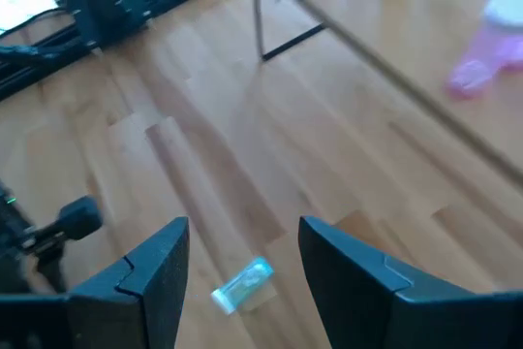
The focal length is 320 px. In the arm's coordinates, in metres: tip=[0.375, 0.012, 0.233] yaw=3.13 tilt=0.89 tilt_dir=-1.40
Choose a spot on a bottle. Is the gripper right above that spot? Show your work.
Bottle: pixel (241, 284)
Where the gripper would land: (284, 308)
Gap right in the picture ≈ -0.041 m
Gap up in the picture ≈ 0.025 m
Picture right, in the arm's axes = (cos(yaw), sin(yaw)) = (cos(3.13), sin(3.13)) = (-1.000, 0.012)
Picture up, in the arm's axes = (-sin(yaw), cos(yaw)) = (-0.012, -1.000)
Move = gap right × picture right + gap up × picture up = -0.041 × (-1.000, 0.012) + 0.025 × (-0.012, -1.000) = (0.041, -0.025) m
New position = tip + move = (0.375, 0.012) + (0.041, -0.025) = (0.416, -0.013) m
Length of the move = √(0.041² + (-0.025)²) = 0.048 m
Lined up (within 0.02 m)? 0.048 ≥ 0.02, so no
